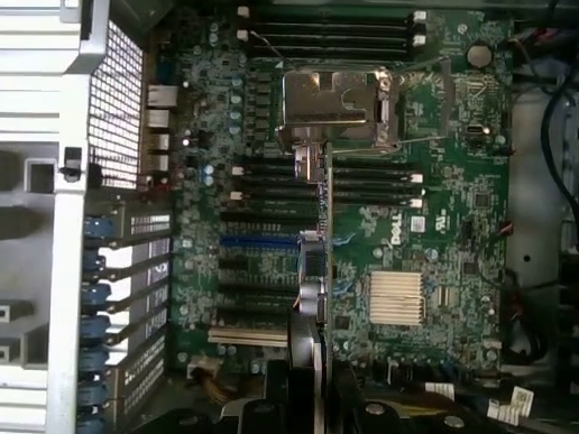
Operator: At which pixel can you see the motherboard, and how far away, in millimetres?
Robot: (x=453, y=212), 379 millimetres
